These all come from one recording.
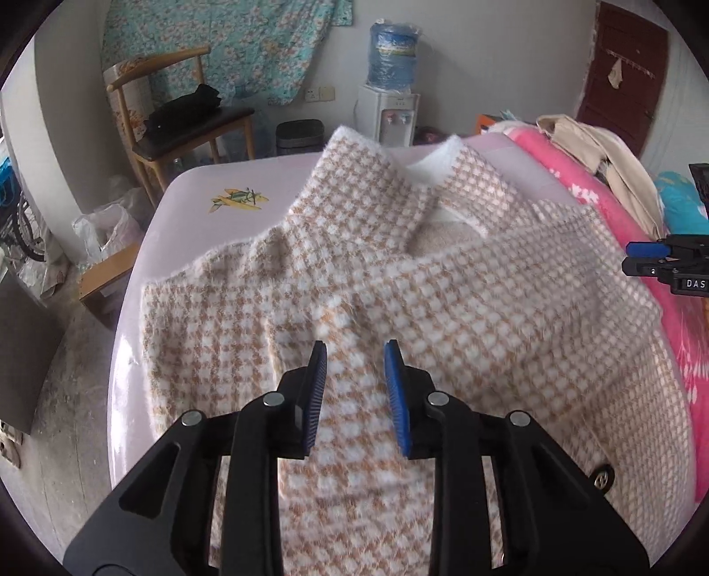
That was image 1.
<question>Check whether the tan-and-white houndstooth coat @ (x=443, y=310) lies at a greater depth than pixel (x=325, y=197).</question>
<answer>No</answer>
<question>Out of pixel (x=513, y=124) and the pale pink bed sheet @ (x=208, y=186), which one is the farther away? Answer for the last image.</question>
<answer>Pixel (x=513, y=124)</answer>
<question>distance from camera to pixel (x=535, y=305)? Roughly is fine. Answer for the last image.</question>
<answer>155mm</answer>
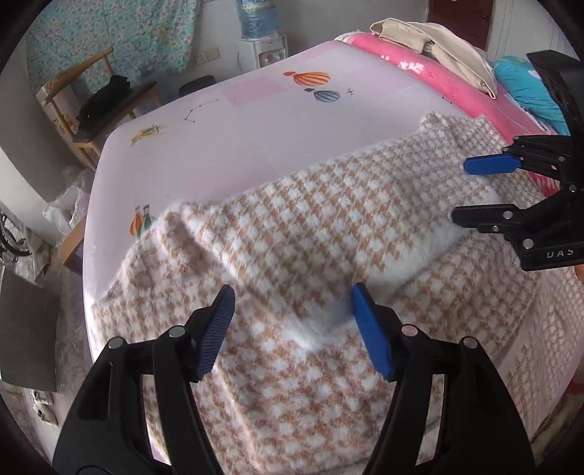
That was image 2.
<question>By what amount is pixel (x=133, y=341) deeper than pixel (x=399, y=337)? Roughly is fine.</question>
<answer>44mm</answer>
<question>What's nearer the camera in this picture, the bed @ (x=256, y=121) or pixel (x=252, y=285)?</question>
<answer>Pixel (x=252, y=285)</answer>
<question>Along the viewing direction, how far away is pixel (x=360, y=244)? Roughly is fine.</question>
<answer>126mm</answer>
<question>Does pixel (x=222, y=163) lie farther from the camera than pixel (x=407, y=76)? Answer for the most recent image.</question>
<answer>No</answer>
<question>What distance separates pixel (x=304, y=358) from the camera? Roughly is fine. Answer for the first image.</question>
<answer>146mm</answer>
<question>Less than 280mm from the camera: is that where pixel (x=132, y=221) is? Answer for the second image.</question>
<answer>Yes</answer>
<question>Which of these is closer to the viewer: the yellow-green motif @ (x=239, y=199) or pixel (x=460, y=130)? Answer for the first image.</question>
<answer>The yellow-green motif @ (x=239, y=199)</answer>
